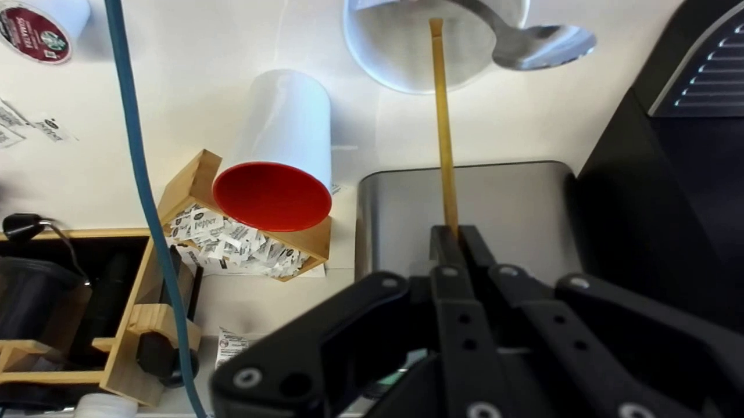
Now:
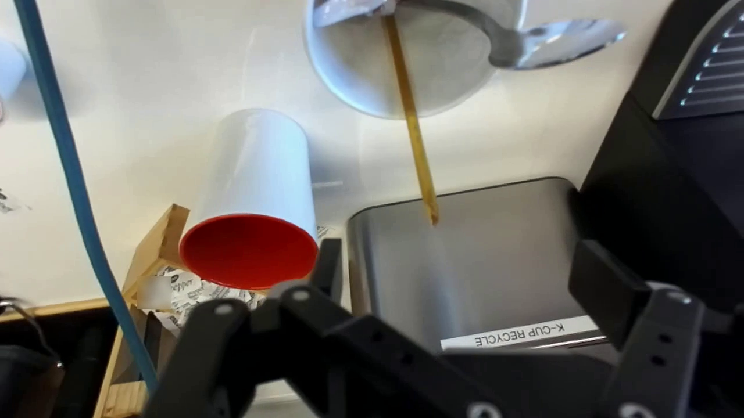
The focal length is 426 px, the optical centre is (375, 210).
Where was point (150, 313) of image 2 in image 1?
[172, 247]
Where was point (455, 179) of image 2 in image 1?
[463, 153]
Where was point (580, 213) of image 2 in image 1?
[574, 199]
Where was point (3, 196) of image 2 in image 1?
[55, 126]
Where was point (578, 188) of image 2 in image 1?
[575, 174]
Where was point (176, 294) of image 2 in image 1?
[200, 230]
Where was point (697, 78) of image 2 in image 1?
[692, 81]
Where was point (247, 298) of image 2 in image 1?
[262, 241]
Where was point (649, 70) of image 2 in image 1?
[651, 70]
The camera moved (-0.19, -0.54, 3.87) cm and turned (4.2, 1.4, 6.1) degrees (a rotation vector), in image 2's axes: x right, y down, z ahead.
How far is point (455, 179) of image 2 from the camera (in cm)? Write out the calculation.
In image 1: (463, 153)
Lens distortion: small
Without the rotation = (463, 153) rotated by (-4.2, -1.4, -6.1) degrees = (447, 176)
Parallax in x = 447 − 455 = -8 px, too small to triangulate
Depth by eye ≈ 41.3 cm
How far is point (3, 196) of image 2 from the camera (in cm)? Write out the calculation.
In image 1: (55, 126)
Lens distortion: small
Without the rotation = (55, 126) rotated by (-4.2, -1.4, -6.1) degrees = (36, 192)
Parallax in x = 36 − 3 = 33 px
Pixels from centre = 36 − 375 = -339 px
Depth = (focal length × move right − pixels from centre × move ahead) ÷ parallax = (426 × (-0.19) − (-339) × 3.87) ÷ 33 = (-80.94 − (-1311.93)) ÷ 33 = 1230.99 ÷ 33 = 37.3 cm
